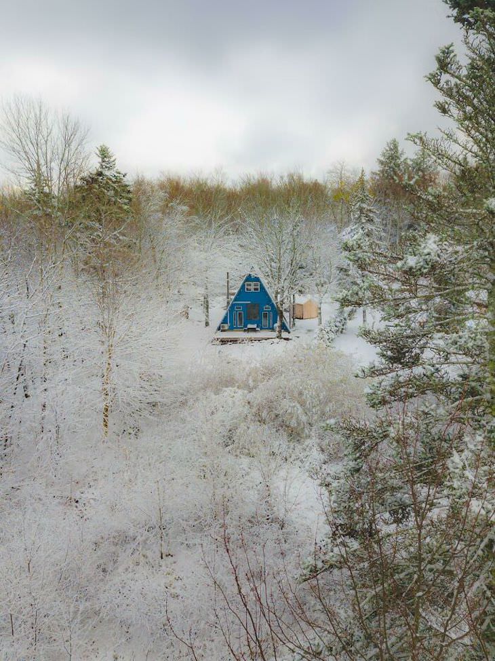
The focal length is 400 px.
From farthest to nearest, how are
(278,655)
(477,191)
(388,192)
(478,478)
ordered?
(388,192) > (278,655) > (477,191) > (478,478)

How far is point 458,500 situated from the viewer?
5.36m

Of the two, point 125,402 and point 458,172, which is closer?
point 458,172

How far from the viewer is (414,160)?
22.2ft

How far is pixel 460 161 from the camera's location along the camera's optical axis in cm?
645

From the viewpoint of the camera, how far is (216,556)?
36.2ft

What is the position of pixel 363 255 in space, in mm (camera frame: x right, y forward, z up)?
(1877, 6523, 1217)

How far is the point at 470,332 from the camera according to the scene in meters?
6.76

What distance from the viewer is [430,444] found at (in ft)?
22.1

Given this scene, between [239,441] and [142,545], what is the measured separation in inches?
204

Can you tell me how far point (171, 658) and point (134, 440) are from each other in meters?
8.15

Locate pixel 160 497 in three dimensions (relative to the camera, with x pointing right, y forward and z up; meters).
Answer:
(-2.67, 12.29, -5.11)

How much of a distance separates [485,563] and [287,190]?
133 feet

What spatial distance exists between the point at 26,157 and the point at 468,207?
1952 centimetres

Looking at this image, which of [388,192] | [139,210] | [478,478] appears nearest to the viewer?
[478,478]

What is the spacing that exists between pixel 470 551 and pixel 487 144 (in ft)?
19.1

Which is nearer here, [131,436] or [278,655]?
[278,655]

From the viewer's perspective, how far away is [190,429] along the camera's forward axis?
1561 cm

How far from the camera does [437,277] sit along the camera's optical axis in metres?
6.32

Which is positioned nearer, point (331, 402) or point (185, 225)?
point (331, 402)

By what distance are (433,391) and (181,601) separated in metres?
8.10

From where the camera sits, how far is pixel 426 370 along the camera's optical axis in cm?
673

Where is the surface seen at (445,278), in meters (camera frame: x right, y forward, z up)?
(3.15, 6.40, 0.83)
